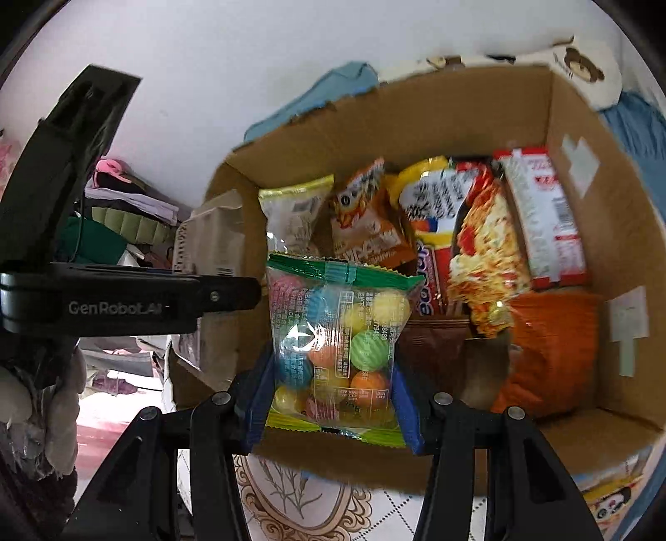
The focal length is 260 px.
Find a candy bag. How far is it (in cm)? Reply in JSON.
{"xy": [338, 316], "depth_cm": 10.0}
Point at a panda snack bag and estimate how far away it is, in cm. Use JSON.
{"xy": [364, 232], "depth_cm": 21.8}
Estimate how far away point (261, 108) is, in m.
0.974
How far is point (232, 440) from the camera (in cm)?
6.2
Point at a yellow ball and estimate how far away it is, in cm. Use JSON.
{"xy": [389, 308], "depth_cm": 9.9}
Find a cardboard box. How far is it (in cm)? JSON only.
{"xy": [468, 111], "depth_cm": 15.8}
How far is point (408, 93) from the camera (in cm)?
15.4
